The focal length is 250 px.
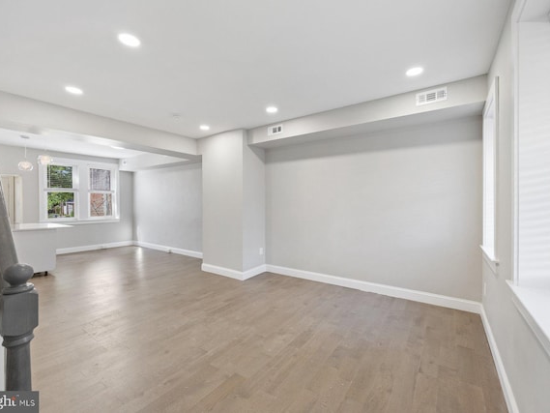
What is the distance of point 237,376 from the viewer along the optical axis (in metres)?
1.96

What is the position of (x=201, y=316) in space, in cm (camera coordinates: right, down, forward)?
(-88, 132, 299)

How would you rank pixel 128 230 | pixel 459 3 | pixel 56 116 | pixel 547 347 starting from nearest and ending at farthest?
pixel 547 347 → pixel 459 3 → pixel 56 116 → pixel 128 230

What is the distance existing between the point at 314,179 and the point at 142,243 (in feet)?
20.3

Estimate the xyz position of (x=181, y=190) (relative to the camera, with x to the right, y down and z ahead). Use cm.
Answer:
(-252, -44, 675)

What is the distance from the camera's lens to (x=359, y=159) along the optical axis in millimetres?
3793

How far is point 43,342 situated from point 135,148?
320 centimetres

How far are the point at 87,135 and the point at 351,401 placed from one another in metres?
4.44

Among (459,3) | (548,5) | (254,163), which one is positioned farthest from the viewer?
(254,163)

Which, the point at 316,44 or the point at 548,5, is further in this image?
the point at 316,44

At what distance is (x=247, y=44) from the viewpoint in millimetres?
2092

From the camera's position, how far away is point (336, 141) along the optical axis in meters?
4.01

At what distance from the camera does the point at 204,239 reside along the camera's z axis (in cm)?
498

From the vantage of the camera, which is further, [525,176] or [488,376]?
[488,376]

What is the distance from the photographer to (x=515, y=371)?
1533mm

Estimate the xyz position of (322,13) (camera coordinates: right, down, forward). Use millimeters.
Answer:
(336, -1364, 1739)

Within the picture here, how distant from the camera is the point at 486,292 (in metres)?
2.58

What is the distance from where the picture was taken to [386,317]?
2.89 m

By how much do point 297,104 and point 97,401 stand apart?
3517 mm

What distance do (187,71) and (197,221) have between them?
4.38 metres

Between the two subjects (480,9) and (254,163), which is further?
(254,163)

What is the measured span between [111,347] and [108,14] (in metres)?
2.76

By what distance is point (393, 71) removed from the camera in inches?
97.4
